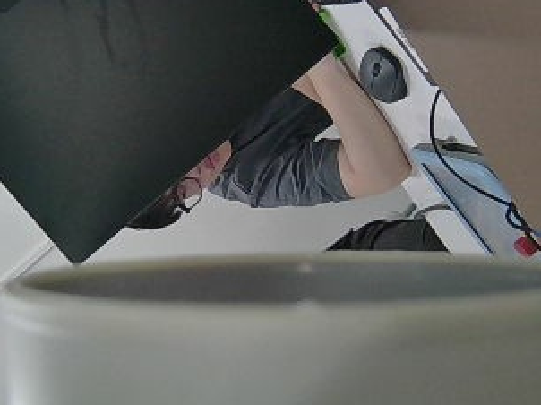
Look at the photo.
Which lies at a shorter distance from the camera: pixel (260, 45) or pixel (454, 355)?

Pixel (454, 355) is closer to the camera.

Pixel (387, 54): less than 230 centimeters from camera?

Yep

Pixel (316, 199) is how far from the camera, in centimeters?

151.3 centimeters, roughly.

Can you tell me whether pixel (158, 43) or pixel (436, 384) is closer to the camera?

That's pixel (436, 384).

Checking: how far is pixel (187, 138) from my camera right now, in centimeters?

The camera is 74.2 centimeters from pixel (187, 138).

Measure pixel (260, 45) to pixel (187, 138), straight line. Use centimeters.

They're about 10.9 centimeters apart.

